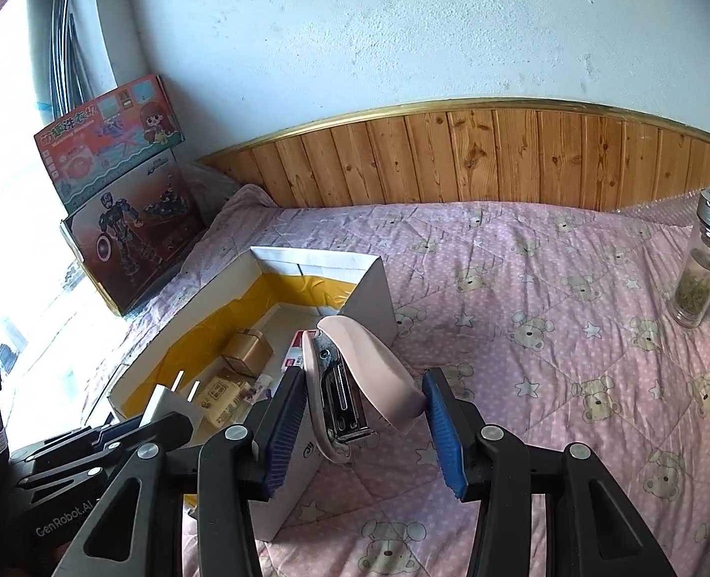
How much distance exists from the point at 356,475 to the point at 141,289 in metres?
0.82

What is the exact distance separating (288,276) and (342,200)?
0.41 metres

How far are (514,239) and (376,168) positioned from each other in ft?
1.17

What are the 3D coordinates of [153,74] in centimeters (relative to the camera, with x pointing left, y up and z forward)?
(69.0, 72.8, 68.6)

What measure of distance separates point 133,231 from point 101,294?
205mm

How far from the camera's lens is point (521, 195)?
1.842 feet

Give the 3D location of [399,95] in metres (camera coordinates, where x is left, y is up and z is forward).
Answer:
(-0.088, 0.399, 0.543)

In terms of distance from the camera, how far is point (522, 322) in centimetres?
35.1

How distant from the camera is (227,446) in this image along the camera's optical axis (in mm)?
70

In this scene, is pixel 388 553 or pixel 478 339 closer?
pixel 388 553

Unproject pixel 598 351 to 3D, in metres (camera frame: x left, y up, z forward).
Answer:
(-0.289, -0.074, 0.276)

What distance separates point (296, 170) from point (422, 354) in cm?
61.7

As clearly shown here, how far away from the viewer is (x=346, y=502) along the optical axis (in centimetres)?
24.2

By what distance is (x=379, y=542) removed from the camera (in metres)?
0.20

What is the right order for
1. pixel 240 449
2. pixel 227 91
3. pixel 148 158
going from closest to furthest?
pixel 240 449, pixel 227 91, pixel 148 158

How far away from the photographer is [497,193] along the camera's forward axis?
0.58 metres

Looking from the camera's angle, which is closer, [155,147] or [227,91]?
[227,91]

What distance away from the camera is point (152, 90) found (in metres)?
0.69

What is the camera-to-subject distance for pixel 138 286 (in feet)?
2.43

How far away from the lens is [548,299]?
364 millimetres

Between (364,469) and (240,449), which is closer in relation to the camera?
(240,449)

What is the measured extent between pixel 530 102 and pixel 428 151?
0.801ft

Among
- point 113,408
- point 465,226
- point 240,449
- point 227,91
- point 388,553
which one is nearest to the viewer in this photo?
point 240,449
